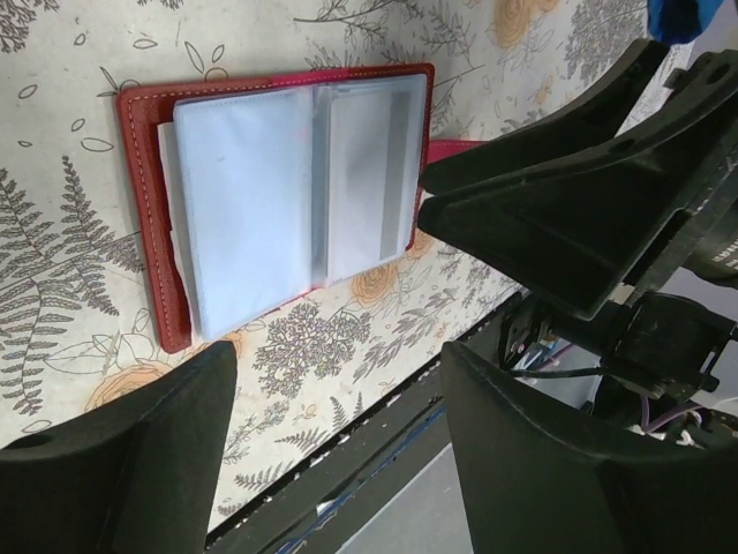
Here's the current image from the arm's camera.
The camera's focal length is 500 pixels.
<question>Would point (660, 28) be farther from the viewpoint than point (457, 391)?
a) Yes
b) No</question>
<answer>a)</answer>
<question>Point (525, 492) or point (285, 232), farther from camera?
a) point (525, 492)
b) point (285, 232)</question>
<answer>b)</answer>
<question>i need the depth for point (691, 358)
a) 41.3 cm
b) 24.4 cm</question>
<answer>a)</answer>
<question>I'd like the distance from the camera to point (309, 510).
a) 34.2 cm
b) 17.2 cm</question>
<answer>a)</answer>
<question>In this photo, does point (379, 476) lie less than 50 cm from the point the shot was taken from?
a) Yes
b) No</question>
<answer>a)</answer>
